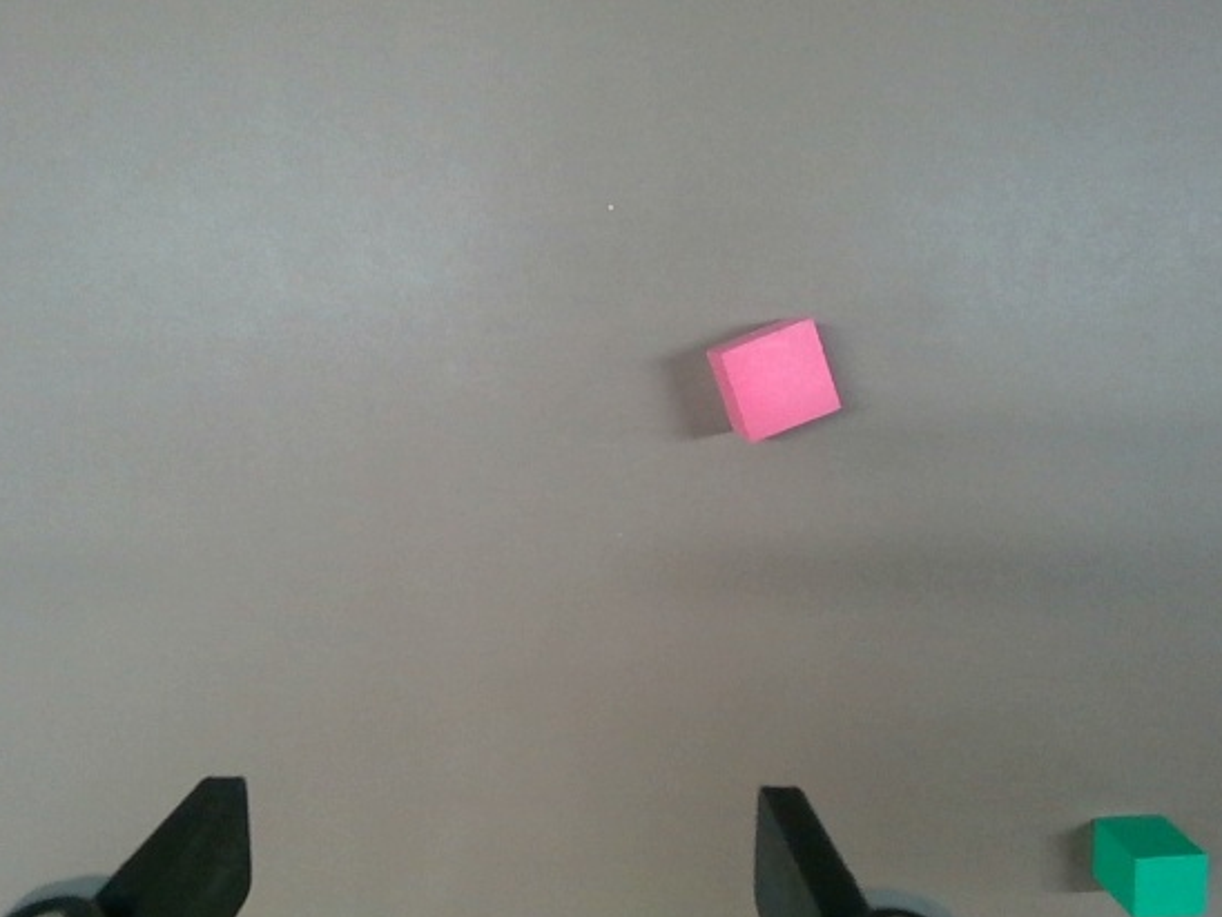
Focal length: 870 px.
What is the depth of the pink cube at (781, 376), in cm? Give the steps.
True size ≈ 6.4 cm
Endpoints: (724, 397), (825, 361)
Apparent size = √((825 − 724)² + (397 − 361)²) = 107 px
Distance = focal length × true size ÷ apparent size = 870 × 6.4 ÷ 107 = 52.0 cm
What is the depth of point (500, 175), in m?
0.566
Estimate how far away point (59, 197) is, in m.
0.577
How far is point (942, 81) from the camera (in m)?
0.546
